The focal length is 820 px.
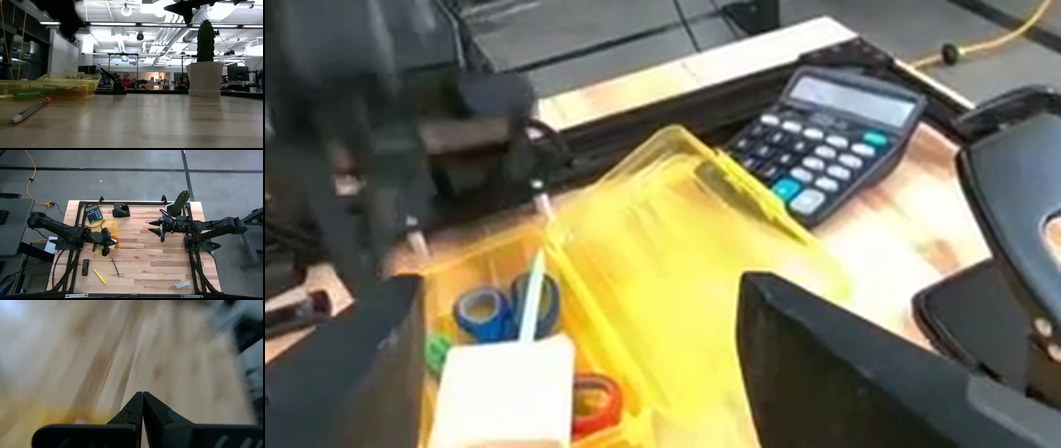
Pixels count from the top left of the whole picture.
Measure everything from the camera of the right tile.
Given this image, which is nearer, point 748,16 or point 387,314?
point 387,314

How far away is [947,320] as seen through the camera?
496mm

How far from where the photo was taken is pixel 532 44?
10.407 feet

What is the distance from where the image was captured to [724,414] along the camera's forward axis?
472 millimetres

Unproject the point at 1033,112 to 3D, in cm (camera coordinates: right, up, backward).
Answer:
(26.1, 8.2, -63.7)

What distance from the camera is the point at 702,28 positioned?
10.132 feet

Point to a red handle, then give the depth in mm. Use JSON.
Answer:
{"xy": [593, 398], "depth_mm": 481}

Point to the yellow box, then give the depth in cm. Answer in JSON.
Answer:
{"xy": [704, 256], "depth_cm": 58.5}

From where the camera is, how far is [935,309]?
504 mm

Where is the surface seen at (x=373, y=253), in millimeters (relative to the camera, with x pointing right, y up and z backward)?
(-130, -14, -353)

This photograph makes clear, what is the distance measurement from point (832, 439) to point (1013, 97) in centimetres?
61.8

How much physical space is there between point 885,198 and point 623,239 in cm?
18.6

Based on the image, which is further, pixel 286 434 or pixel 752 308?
pixel 752 308

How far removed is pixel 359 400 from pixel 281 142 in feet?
0.924

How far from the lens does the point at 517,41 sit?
10.576 feet

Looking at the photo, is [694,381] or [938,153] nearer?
[694,381]

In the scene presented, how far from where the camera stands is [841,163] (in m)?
0.621

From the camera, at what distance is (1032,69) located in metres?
2.469

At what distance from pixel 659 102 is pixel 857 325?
671mm
